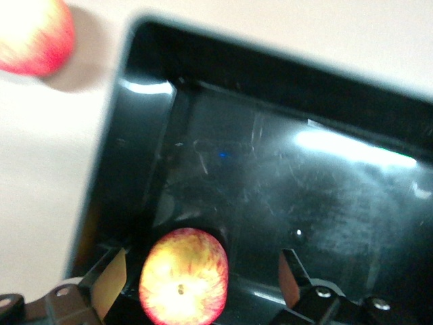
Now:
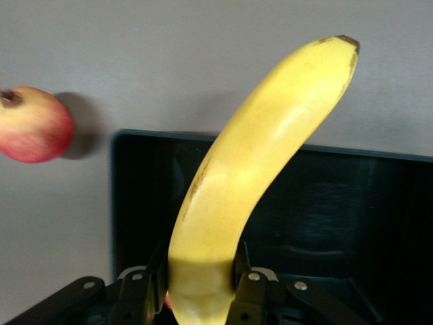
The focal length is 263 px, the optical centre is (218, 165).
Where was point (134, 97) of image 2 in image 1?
hidden
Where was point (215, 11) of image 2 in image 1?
out of view
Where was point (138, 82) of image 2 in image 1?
[168, 13]
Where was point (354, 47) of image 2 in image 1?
out of view
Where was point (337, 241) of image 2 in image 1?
[371, 260]
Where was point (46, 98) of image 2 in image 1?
out of view
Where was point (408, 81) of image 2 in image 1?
out of view
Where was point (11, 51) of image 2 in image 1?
out of view
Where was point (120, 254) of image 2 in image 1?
[96, 204]
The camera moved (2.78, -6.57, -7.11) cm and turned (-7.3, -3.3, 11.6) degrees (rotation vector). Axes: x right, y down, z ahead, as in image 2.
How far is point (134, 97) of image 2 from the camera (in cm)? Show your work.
Match in image 1: hidden, so can't triangulate
Depth by eye ≈ 30.0 cm
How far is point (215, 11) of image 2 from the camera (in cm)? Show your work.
Match in image 1: out of view, so can't triangulate
Depth by eye ≈ 27.6 cm
